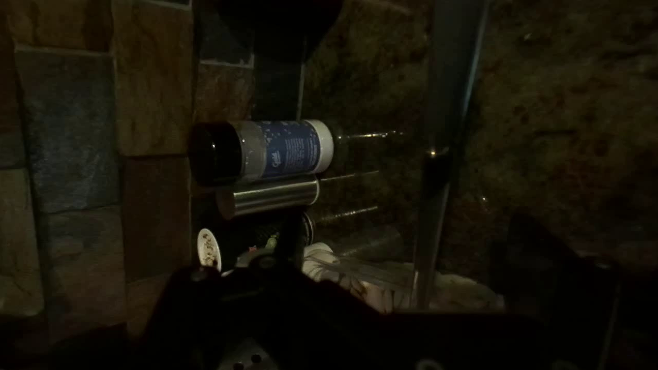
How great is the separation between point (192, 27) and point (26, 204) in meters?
0.150

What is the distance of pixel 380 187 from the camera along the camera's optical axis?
278 millimetres

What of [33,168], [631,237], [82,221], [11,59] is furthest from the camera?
[82,221]

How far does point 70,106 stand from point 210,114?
0.286ft

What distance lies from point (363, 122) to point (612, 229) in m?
0.165

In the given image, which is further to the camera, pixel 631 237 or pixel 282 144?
pixel 282 144

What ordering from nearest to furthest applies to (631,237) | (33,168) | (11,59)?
(631,237) < (11,59) < (33,168)

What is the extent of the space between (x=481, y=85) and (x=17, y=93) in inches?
10.09

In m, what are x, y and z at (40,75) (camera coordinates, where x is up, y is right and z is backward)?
(0.061, -0.160, -0.212)

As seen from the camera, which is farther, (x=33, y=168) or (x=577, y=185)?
(x=33, y=168)

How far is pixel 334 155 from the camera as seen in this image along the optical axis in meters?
0.310

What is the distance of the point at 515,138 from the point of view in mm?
204

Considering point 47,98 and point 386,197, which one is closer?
point 47,98

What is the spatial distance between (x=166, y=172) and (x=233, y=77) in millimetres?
87

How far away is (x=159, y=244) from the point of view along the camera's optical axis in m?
0.294

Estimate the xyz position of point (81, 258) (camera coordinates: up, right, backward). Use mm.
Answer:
(-50, -169, -260)

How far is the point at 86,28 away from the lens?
219mm

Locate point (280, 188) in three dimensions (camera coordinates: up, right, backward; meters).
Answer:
(-0.003, -0.039, -0.305)

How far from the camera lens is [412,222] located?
0.260 metres

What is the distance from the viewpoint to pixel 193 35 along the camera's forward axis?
0.849ft

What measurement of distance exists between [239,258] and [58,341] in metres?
0.134

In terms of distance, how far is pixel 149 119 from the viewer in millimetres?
258

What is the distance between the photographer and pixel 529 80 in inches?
7.68
